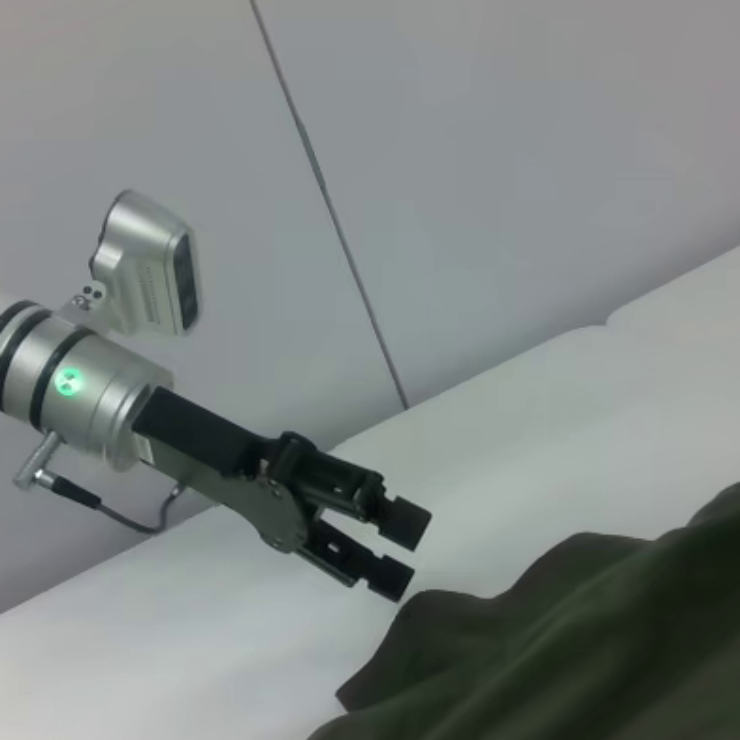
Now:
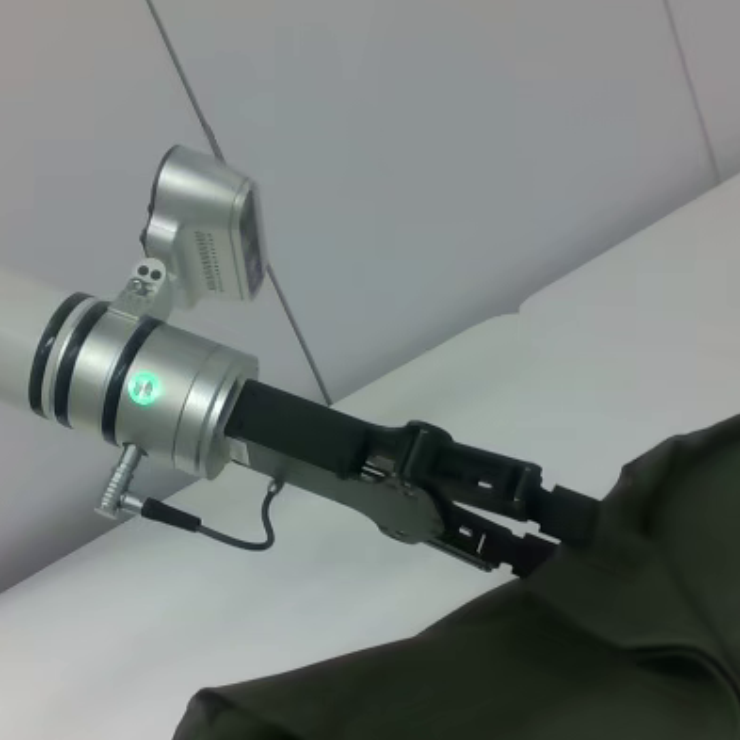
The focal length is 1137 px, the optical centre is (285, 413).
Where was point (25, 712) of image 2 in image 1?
[92, 701]
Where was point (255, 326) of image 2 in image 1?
[334, 326]
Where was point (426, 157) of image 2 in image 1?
[518, 163]
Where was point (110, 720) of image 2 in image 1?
[176, 716]
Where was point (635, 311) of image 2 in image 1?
[728, 331]
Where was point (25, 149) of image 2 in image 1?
[117, 140]
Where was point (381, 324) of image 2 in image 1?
[462, 330]
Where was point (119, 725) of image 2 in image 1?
[186, 722]
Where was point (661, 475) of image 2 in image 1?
out of view
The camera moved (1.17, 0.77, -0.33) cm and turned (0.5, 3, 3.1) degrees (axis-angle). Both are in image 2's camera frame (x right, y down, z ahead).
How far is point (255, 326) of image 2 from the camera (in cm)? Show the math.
Match in image 1: (334, 326)
Lens distortion: small
Without the rotation = (334, 326) rotated by (-0.5, -3, -3.1) degrees = (270, 335)
Shift in x = 270 - 255 = 15 px
Pixels from centre = 270 - 285 = -15 px
Depth = (focal length * move right - pixels from centre * move ahead) / shift = (1137 * 1.17 - (-15) * (-0.33)) / 15 = (1330.29 - 4.95) / 15 = 1325.34 / 15 = 88.4 cm
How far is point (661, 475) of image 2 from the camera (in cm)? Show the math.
Match in image 1: out of view, so can't triangulate
Depth ≈ 55.4 cm
